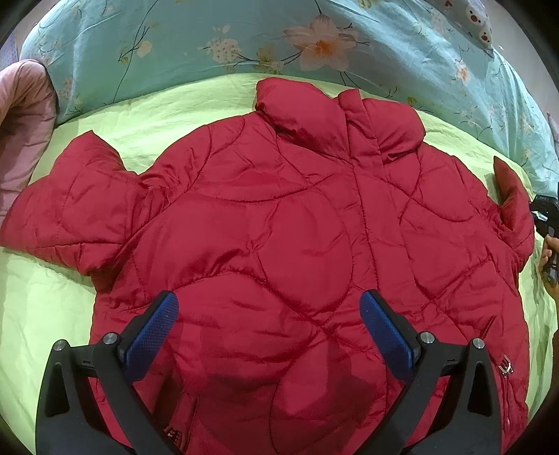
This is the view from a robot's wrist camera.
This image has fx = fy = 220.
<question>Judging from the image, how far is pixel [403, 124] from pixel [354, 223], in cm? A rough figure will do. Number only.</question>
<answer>18</answer>
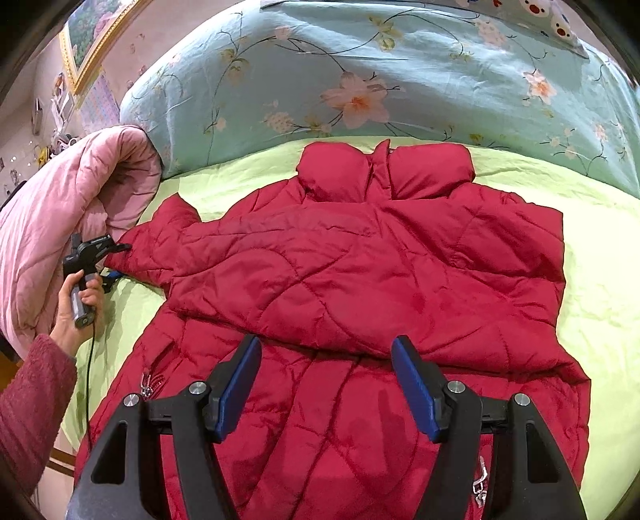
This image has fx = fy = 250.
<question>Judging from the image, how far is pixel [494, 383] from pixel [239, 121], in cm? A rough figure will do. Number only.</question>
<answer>54</answer>
